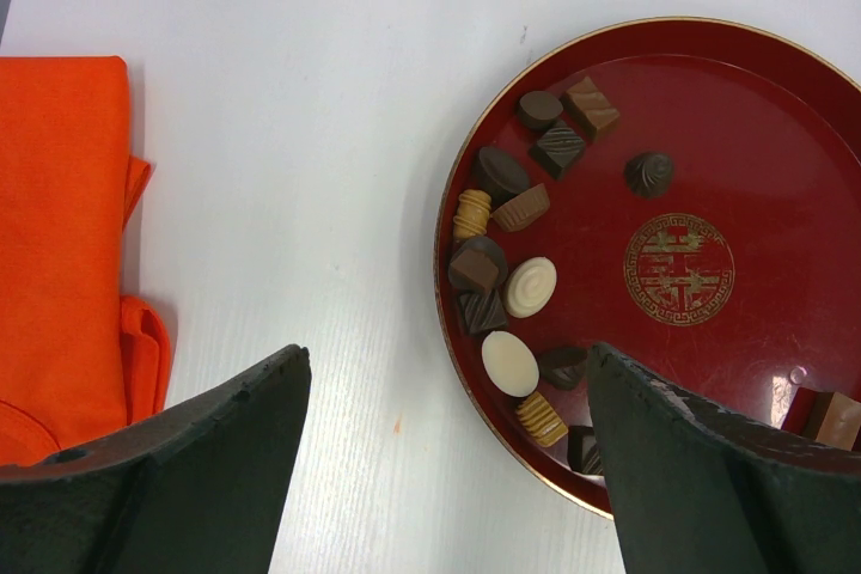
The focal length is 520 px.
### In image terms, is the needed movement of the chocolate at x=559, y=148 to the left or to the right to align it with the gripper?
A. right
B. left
B

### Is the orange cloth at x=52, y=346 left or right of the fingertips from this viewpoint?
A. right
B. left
B

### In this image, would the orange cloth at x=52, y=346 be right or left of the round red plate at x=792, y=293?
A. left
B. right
A

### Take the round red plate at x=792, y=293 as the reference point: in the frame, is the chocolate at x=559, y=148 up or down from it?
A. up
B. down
A

